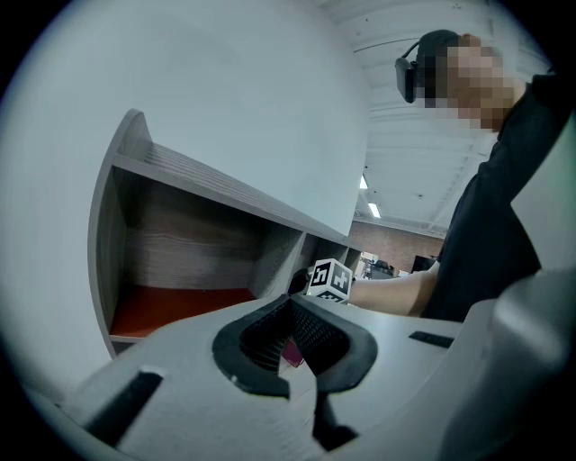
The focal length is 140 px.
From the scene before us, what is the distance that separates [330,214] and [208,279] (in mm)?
550

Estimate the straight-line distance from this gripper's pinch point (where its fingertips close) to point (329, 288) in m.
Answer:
0.153

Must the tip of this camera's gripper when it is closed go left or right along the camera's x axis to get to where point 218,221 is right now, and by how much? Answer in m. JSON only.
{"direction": "left", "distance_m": 0.163}

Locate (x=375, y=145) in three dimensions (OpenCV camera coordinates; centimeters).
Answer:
(140.4, -134.1, 176.1)

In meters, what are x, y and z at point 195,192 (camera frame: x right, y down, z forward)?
(-0.102, -0.040, 0.130)

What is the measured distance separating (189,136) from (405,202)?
4.421 metres

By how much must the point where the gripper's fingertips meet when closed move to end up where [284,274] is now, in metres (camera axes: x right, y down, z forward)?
(-0.016, 0.046, 0.177)

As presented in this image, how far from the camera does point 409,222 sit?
3.719m

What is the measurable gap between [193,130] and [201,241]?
228 millimetres

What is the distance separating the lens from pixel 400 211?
3.556 meters

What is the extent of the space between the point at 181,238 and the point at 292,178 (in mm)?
335

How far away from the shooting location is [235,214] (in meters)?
0.306

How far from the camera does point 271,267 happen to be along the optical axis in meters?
0.317

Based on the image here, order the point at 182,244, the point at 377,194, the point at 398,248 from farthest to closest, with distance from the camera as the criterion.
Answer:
1. the point at 398,248
2. the point at 377,194
3. the point at 182,244

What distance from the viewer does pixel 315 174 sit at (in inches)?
18.91

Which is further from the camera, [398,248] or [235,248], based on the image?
[398,248]

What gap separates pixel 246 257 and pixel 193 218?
165mm

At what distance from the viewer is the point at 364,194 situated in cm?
362.7

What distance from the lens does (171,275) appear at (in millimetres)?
223

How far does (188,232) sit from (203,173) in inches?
4.80

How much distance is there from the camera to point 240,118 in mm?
251

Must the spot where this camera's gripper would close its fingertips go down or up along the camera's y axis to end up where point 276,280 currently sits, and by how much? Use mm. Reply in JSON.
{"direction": "down", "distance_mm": 65}

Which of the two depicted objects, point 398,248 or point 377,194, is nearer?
point 377,194

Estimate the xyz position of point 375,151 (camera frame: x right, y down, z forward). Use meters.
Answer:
(1.495, -1.320, 1.908)

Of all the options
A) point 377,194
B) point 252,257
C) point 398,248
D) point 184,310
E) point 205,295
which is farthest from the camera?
point 398,248

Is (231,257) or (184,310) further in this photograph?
(231,257)

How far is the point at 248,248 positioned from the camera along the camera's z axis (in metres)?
0.349
